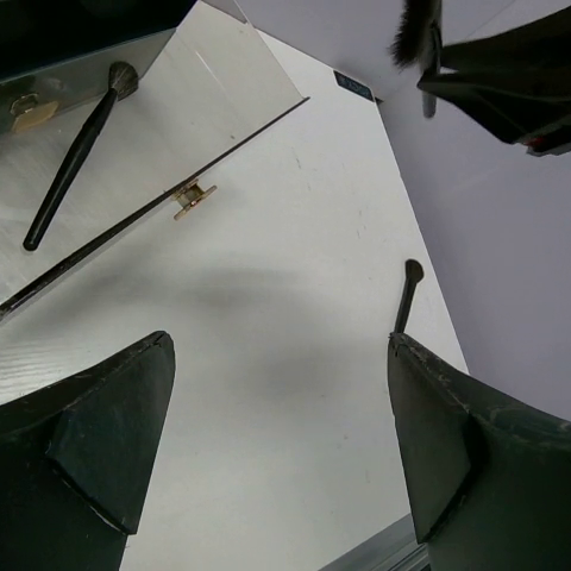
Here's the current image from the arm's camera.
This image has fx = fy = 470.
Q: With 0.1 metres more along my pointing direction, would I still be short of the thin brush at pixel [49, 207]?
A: yes
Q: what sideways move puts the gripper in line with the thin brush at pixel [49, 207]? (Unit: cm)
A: 15.0 centimetres left
